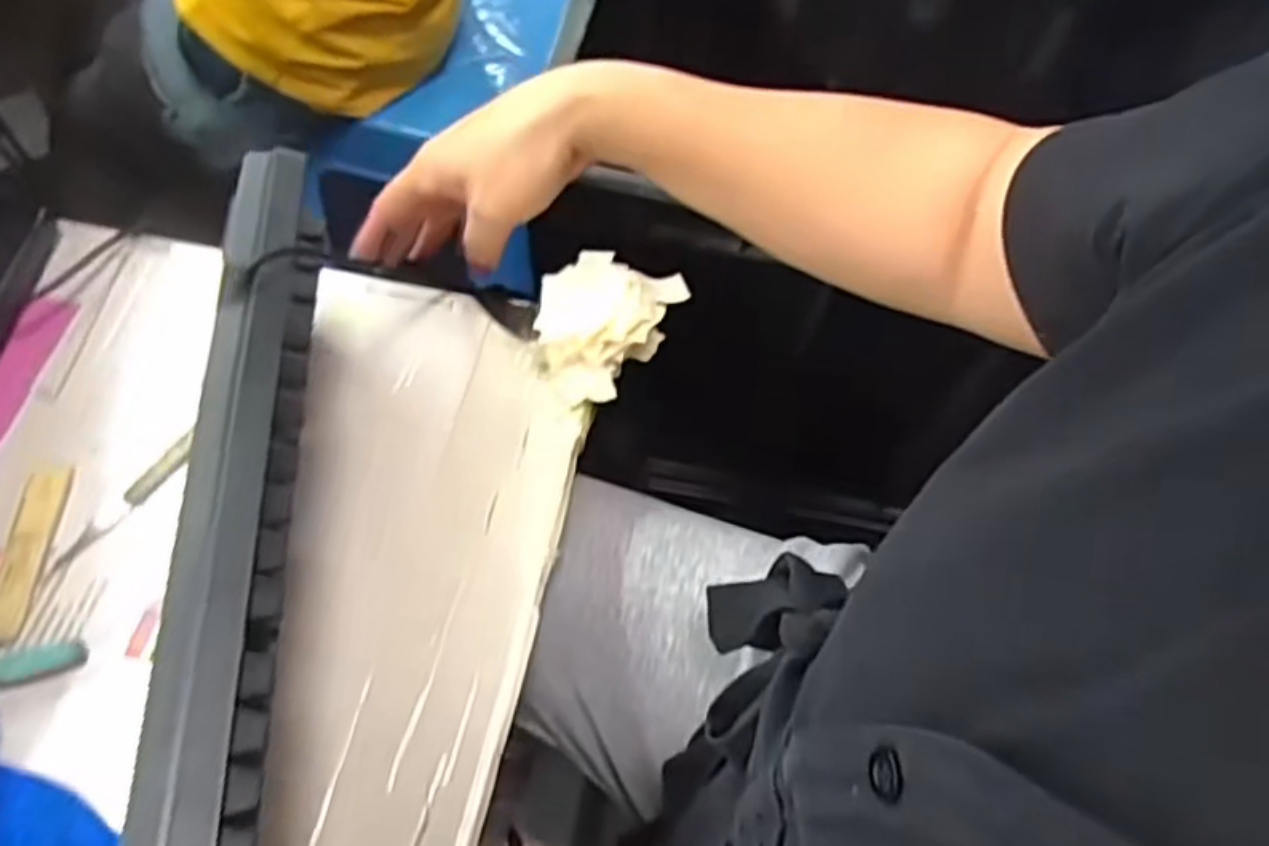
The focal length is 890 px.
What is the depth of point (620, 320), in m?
0.480
